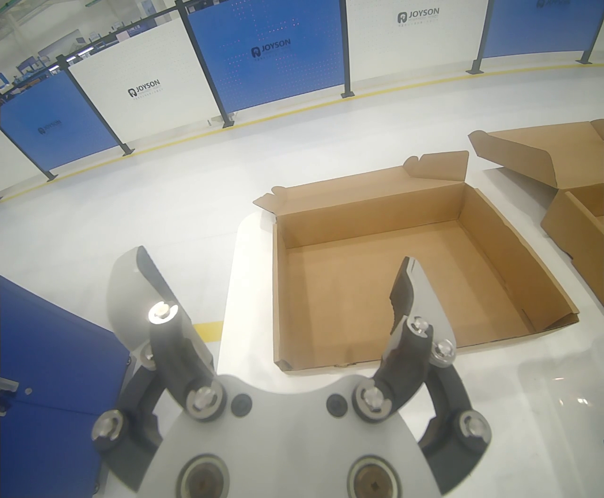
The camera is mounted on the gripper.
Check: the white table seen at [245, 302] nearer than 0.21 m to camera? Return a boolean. False
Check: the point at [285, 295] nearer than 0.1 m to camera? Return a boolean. False
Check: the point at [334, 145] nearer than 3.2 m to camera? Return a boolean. True
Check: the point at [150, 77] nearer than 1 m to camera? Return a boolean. False
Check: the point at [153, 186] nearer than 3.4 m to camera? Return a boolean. True
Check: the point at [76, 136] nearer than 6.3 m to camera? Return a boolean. True
